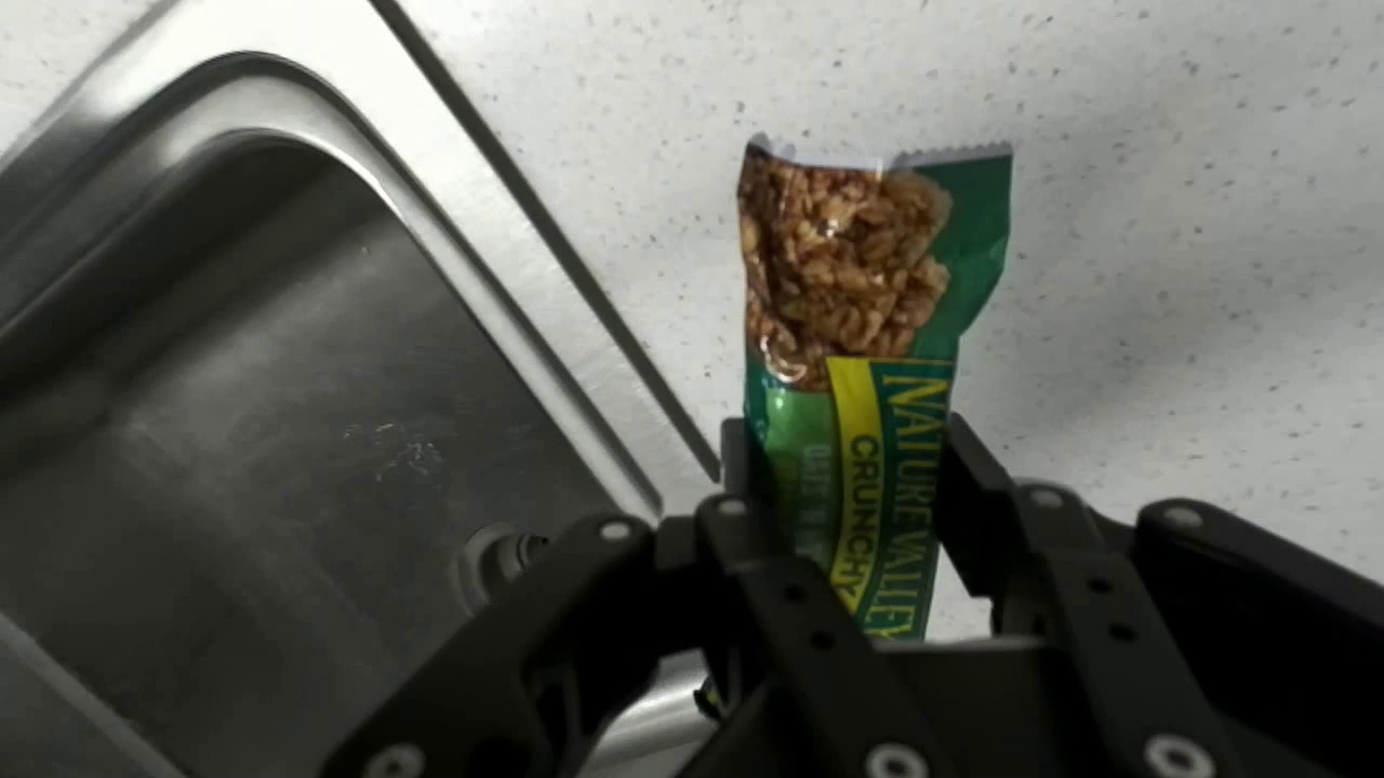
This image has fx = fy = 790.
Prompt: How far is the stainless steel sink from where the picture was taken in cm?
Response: approximately 46.4 cm

